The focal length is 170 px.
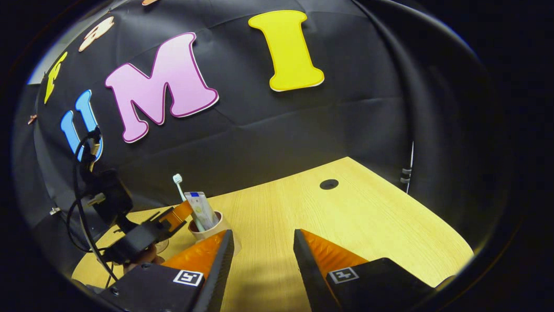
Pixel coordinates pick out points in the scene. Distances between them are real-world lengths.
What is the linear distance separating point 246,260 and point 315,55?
0.604 meters

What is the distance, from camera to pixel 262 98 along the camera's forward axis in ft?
1.498

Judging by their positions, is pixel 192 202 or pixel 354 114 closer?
pixel 192 202

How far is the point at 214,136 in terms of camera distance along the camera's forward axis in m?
0.482

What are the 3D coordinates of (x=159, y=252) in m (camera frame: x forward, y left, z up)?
(0.302, 0.310, -0.302)

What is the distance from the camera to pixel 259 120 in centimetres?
48.3

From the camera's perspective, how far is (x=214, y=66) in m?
0.397

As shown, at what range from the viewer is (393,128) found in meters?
0.522

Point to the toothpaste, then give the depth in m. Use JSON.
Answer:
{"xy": [202, 208], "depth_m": 0.257}

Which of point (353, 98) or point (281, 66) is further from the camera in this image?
point (353, 98)

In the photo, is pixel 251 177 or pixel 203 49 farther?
pixel 251 177

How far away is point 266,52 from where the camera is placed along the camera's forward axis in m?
0.394

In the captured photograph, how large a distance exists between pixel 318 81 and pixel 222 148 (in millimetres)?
373

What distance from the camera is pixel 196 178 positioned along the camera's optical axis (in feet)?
1.780

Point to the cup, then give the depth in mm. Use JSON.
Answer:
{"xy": [206, 229], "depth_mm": 262}

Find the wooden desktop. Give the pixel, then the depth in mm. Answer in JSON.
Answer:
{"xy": [343, 215], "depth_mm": 311}

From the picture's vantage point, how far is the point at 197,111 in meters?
0.437

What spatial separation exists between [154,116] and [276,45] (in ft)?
1.436

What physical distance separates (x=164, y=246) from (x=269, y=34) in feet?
2.441

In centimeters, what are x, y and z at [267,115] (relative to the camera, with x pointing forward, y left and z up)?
(48.0, 2.8, 13.4)
